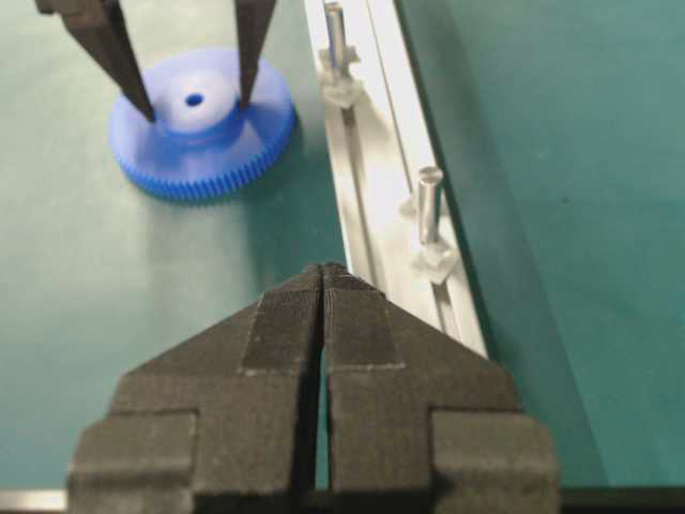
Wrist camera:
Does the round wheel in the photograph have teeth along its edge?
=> Yes, it does.
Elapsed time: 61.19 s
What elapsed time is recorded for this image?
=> The recorded elapsed time is 61.19 s.
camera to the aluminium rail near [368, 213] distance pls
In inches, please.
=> 14.9 inches
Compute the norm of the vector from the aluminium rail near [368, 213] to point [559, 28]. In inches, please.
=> 7.8 inches
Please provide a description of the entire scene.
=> A wrist-mounted or hand-held gripper extends into view from the bottom of the photograph, above a green work surface. A silver rail with upright metal pins lies on the surface, and a round toothed wheel is at the upper left. Two dark finger-like tips reach toward the wheel from the top edge.
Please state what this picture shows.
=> The picture shows a dark gripper above a green surface on which a toothed wheel and a metal rail fitted with upright pins are placed.
